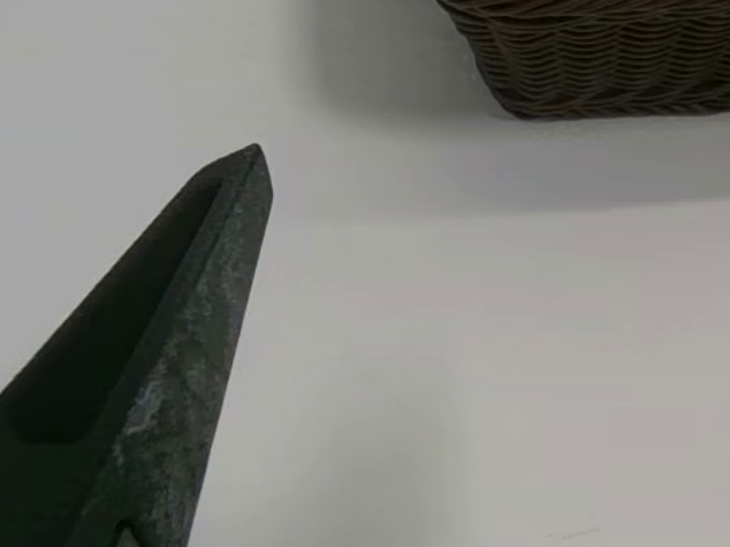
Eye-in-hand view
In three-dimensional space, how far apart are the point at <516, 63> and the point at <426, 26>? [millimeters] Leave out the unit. 104
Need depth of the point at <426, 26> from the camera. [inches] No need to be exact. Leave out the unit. 16
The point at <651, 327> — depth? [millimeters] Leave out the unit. 307
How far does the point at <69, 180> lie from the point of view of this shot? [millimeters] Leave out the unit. 388
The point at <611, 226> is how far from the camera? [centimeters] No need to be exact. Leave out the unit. 34
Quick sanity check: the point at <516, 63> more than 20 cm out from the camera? yes
